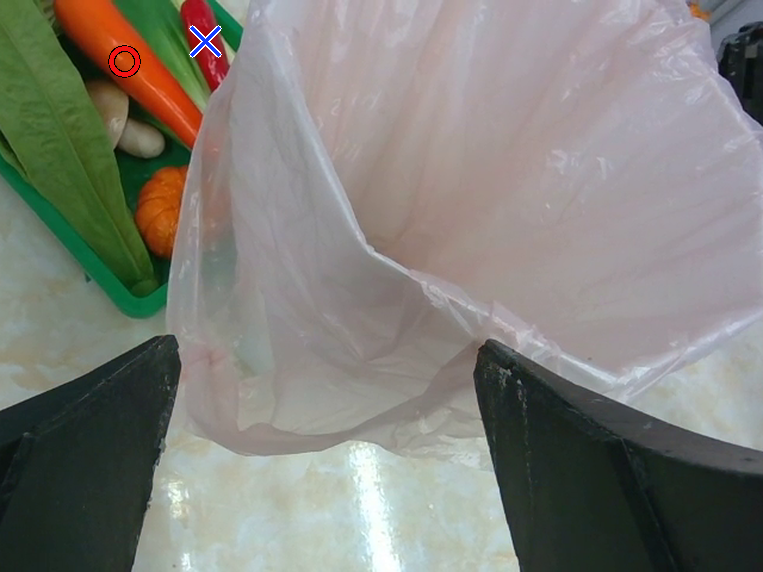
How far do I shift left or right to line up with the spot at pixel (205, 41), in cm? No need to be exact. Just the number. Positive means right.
-9

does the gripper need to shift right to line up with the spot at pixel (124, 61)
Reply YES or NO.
NO.

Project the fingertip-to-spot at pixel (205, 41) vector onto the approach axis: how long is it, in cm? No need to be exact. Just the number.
34

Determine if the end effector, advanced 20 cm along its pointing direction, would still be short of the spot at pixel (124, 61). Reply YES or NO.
YES.

